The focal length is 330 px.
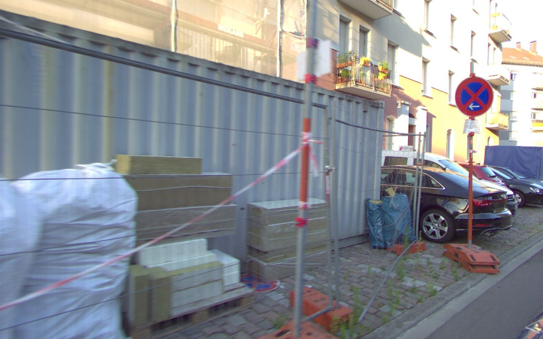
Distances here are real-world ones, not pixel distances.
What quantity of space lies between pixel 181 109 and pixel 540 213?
37.7ft

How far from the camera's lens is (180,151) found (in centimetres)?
357

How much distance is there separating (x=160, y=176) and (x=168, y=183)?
3.9 inches

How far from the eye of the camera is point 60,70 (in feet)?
9.42

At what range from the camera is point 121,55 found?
1677 mm

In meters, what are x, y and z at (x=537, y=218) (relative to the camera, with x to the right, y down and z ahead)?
(7.54, 1.33, 9.22)

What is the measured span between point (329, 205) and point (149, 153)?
303cm

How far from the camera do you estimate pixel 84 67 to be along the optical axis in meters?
2.97

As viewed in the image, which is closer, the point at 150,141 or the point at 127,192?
the point at 127,192

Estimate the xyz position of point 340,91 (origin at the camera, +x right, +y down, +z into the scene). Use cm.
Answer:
(114, -123, 534)

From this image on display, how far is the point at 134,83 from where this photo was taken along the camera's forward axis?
3.27 meters

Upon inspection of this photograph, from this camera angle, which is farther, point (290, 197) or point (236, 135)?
point (290, 197)

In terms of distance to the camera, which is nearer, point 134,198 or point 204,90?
point 134,198

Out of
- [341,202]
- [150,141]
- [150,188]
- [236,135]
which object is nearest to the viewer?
[150,188]

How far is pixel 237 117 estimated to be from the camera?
4063mm

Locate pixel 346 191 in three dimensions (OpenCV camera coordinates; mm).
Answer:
(1297, 365, 5642)

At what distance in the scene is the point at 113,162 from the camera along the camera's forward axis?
3163 millimetres

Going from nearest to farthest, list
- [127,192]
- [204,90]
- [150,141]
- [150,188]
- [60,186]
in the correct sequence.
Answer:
[60,186]
[127,192]
[150,188]
[150,141]
[204,90]

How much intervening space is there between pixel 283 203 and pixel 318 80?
2.46m

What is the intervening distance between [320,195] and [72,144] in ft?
11.3

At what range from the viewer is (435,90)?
744 inches

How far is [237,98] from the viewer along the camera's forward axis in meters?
4.07

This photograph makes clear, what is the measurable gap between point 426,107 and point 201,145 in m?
16.9
